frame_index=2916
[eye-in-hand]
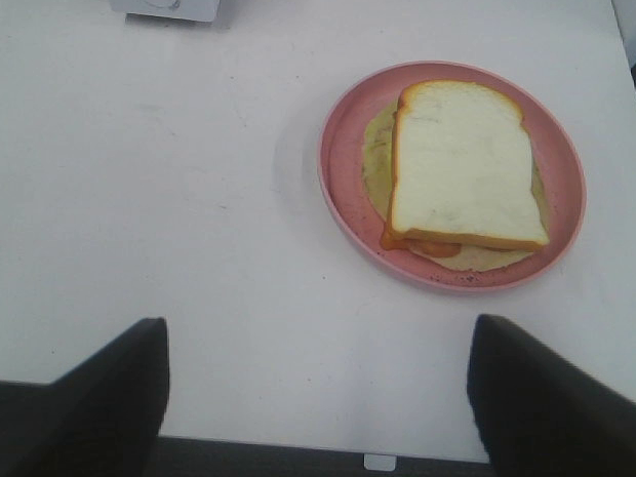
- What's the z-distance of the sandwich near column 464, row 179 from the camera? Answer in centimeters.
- around 37.1 centimeters
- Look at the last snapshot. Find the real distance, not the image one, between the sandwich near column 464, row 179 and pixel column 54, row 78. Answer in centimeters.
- around 35.4 centimeters
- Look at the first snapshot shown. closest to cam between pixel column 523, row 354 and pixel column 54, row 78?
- pixel column 523, row 354
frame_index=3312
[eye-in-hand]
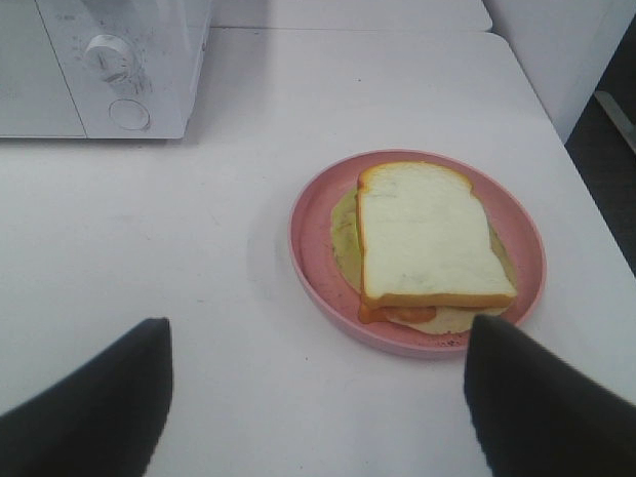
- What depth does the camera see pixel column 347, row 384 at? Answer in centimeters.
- around 37.7 centimeters
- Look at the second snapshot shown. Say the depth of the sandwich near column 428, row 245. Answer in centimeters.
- around 39.4 centimeters
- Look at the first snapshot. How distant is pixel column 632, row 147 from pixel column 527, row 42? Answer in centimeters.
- around 14.1 centimeters
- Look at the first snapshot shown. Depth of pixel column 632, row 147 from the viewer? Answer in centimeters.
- around 46.3 centimeters
